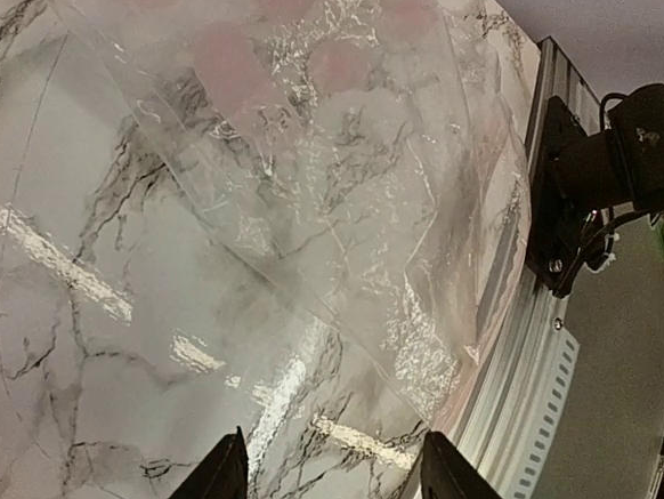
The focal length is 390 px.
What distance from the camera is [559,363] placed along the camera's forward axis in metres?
0.27

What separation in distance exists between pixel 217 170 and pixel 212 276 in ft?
0.16

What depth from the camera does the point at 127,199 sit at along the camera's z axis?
15.3 cm

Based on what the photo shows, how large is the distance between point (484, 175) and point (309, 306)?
0.16 meters

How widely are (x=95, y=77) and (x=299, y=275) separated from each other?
144 mm

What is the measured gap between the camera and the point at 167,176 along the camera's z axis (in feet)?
0.54

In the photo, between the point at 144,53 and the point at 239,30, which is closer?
the point at 144,53

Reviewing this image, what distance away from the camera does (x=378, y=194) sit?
0.21m

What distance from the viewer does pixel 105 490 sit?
12.5 cm

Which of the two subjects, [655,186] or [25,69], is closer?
[25,69]

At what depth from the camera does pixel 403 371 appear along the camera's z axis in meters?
0.20

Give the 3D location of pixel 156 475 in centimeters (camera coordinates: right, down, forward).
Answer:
(-7.7, 9.9, 13.7)

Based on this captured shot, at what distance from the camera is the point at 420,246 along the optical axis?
0.22 meters

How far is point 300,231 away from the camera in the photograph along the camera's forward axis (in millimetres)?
188

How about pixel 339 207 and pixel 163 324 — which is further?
pixel 339 207

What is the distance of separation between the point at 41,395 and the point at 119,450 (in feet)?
0.13

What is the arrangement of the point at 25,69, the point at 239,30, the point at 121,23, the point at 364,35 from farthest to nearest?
the point at 364,35 > the point at 239,30 > the point at 121,23 > the point at 25,69

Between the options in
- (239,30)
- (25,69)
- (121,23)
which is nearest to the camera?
(25,69)

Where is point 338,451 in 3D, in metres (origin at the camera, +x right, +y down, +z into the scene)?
(0.003, 0.102, 0.177)

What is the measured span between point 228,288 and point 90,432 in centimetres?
9.1

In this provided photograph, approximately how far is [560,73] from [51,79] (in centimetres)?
47.7

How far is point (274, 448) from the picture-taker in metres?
0.16

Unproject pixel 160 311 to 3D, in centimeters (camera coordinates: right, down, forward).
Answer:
(-7.4, 2.6, 15.3)
